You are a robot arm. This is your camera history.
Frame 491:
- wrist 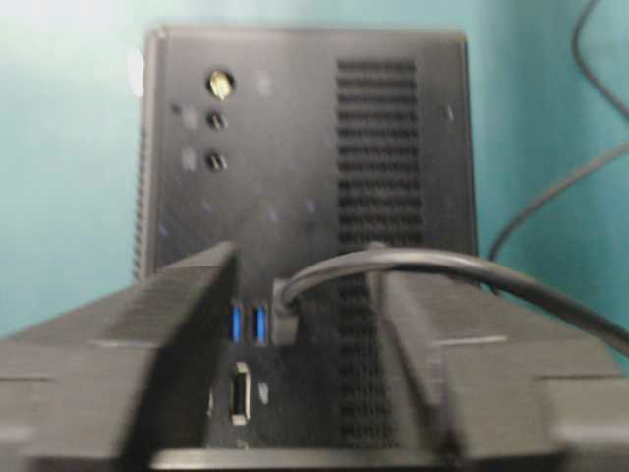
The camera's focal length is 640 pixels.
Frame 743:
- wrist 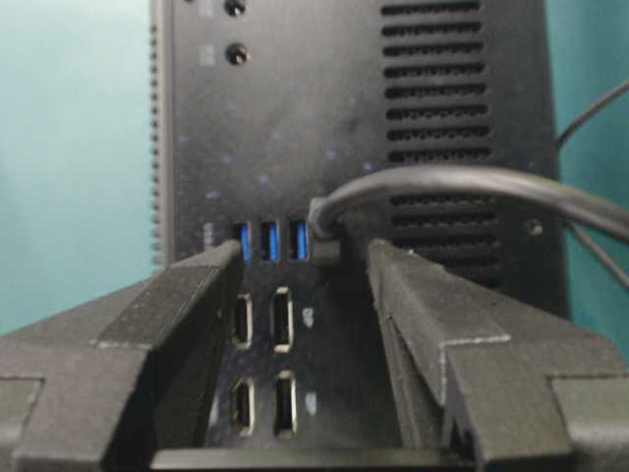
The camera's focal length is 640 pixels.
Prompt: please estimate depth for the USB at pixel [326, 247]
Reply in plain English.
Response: Seen from the camera, the USB at pixel [326, 247] lies at a depth of 17.2 cm.

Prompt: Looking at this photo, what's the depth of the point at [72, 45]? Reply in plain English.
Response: The point at [72, 45] sits 42.5 cm from the camera.

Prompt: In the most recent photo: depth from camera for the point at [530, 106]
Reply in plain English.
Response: The point at [530, 106] is at a depth of 19.9 cm.

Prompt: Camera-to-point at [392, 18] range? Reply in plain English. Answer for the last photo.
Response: The point at [392, 18] sits 20.2 cm from the camera.

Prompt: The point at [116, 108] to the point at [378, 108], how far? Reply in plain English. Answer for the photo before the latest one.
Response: Measured point to point, the point at [116, 108] and the point at [378, 108] are 26.0 cm apart.

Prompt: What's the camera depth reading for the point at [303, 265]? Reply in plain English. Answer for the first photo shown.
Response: The image puts the point at [303, 265] at a depth of 22.3 cm.

